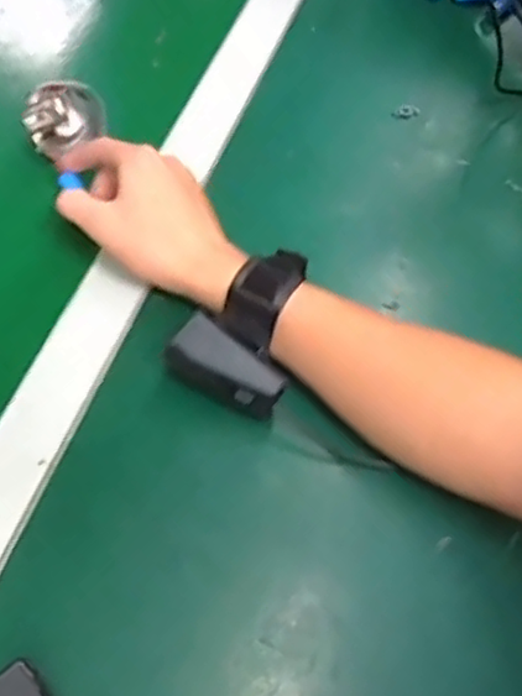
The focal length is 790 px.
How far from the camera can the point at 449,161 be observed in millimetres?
606

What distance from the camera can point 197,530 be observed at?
431 millimetres

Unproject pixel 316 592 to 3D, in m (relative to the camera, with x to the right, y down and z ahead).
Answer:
(0.030, 0.131, 0.423)

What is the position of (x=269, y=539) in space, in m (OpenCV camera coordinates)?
(0.005, 0.105, 0.433)

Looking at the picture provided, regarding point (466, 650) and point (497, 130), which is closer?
point (466, 650)

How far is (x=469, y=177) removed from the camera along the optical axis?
23.45 inches

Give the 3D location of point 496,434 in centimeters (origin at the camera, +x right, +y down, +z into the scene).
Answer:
(12.2, 4.4, 40.1)

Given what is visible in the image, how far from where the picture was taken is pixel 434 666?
0.407m

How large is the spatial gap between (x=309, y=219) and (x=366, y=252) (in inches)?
2.04

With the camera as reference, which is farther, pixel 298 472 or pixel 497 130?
pixel 497 130

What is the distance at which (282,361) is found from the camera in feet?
1.546

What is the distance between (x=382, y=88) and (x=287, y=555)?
41.7 cm

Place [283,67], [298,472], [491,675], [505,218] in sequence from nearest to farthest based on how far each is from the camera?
[491,675]
[298,472]
[505,218]
[283,67]

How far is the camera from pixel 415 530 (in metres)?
0.438

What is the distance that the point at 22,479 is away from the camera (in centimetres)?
44.7

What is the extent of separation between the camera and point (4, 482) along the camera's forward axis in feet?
1.464

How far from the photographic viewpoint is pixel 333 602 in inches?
16.57

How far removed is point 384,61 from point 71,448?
446mm

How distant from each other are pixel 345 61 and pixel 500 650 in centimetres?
49.2

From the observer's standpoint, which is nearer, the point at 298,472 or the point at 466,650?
the point at 466,650

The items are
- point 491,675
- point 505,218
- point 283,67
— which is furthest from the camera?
point 283,67

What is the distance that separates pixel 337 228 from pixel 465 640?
1.004 feet

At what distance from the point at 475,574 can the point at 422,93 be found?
0.407 meters
